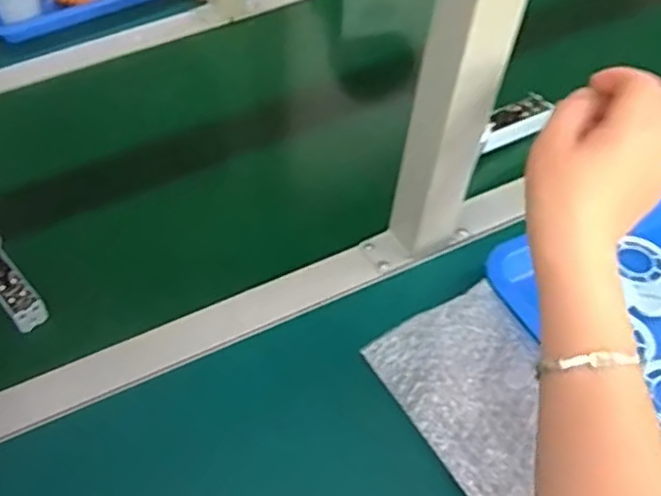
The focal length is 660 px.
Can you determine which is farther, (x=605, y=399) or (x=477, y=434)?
(x=477, y=434)

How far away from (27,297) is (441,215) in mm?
361

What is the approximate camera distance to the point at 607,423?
0.371 m

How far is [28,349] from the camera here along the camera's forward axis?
681 mm

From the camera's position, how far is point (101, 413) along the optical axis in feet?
1.668

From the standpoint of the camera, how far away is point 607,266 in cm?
40.7

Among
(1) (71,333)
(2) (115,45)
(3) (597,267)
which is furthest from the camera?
(2) (115,45)

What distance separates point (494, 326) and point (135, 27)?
59.5 centimetres

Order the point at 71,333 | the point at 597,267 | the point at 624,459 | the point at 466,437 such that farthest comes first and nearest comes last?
the point at 71,333 → the point at 466,437 → the point at 597,267 → the point at 624,459

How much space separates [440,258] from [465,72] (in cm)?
20.4

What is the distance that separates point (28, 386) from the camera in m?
0.509

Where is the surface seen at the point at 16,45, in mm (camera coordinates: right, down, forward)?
(-398, -257, 798)

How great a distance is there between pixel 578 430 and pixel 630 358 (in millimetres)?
49

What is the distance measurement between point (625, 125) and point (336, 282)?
0.868ft

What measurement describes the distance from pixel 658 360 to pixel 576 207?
0.702ft

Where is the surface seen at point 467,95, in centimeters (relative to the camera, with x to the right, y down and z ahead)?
(9.1, -10.5, 48.0)

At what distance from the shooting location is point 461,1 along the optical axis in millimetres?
431

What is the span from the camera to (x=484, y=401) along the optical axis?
1.671 ft

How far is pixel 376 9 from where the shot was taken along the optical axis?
104.7 cm

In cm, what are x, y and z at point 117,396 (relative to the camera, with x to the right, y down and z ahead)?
(-17.5, 12.2, 51.7)

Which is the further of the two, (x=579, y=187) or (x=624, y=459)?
(x=579, y=187)

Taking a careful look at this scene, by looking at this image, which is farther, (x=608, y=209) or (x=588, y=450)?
(x=608, y=209)

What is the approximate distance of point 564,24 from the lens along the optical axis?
32.39 inches
